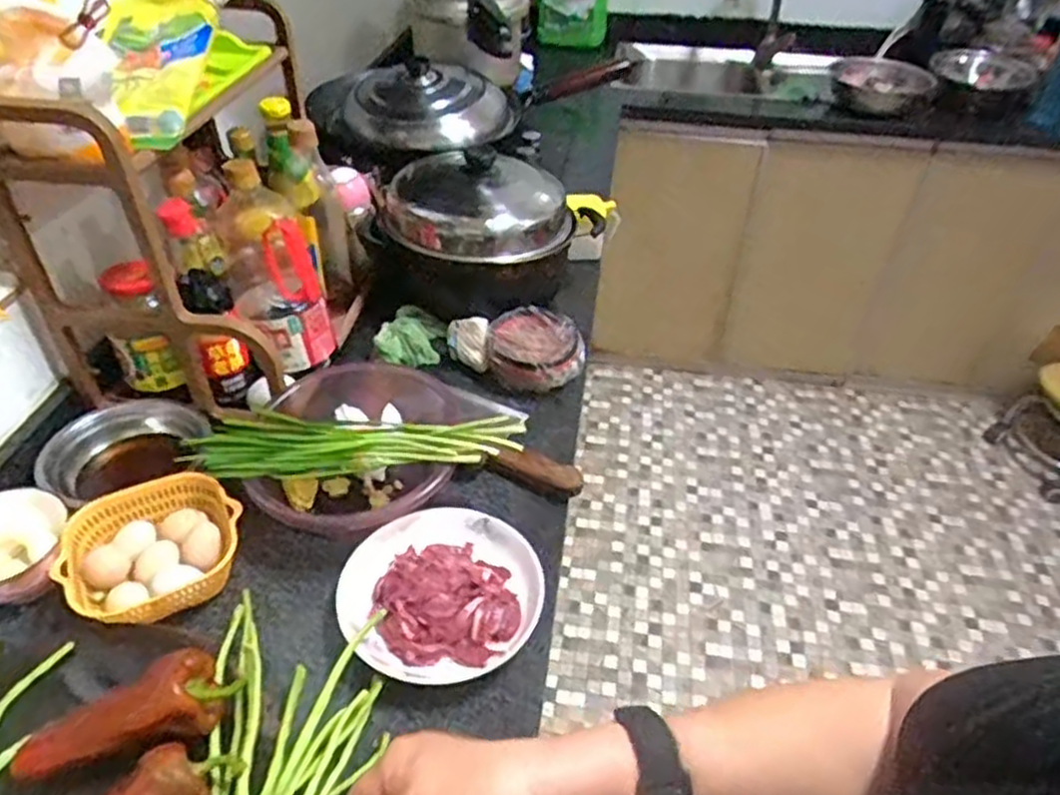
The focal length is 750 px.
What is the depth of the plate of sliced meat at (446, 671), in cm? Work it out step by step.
Opposite edges: (334, 598), (545, 598)
Physical size ≈ 19.6 cm
Size in pixels = 545 − 334 = 211 px
Distance from the camera = focal length × physical size ÷ size in pixels = 750 × 19.6 ÷ 211 = 69.7 cm
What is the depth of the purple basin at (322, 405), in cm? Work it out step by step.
Opposite edges: (269, 408), (481, 408)
Physical size ≈ 22.8 cm
Size in pixels = 481 − 269 = 212 px
Distance from the camera = focal length × physical size ÷ size in pixels = 750 × 22.8 ÷ 212 = 80.7 cm
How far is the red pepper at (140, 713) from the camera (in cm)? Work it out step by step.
Opposite edges: (13, 777), (214, 659)
Physical size ≈ 17.3 cm
Size in pixels = √((214 − 13)² + (777 − 659)²) = 233 px
Distance from the camera = focal length × physical size ÷ size in pixels = 750 × 17.3 ÷ 233 = 55.7 cm
